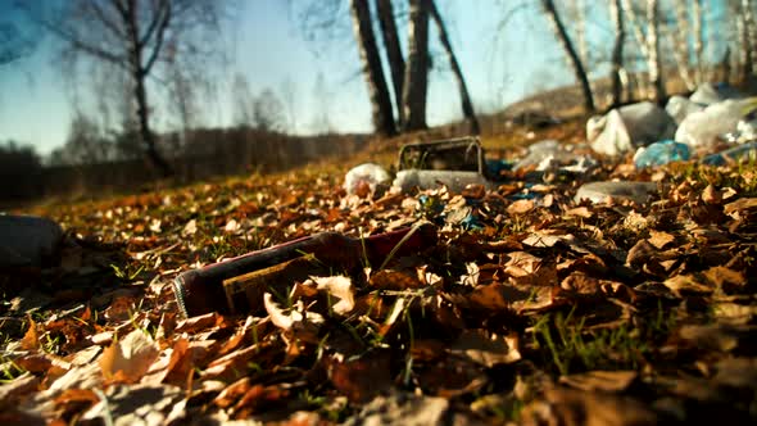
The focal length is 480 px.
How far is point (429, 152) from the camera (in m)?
1.597
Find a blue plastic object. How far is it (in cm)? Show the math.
Location: (661, 154)
Opposite edges: (634, 159), (688, 149)
Span in the image = sqrt((688 - 634)**2 + (159 - 149)**2) = 55 px
Physical span ~ 18.5 cm
Distance from the camera = focal length * physical span / span in the image = 480 * 18.5 / 55 = 161.5 cm
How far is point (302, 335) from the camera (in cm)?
57.2
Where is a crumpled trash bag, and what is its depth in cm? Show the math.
Location: (629, 128)
Opposite edges: (586, 137), (672, 119)
Span in the image = sqrt((672 - 586)**2 + (137 - 119)**2) = 88 px
Physical span ~ 41.0 cm
Distance from the camera = focal length * physical span / span in the image = 480 * 41.0 / 88 = 223.6 cm
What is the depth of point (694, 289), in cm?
57.3
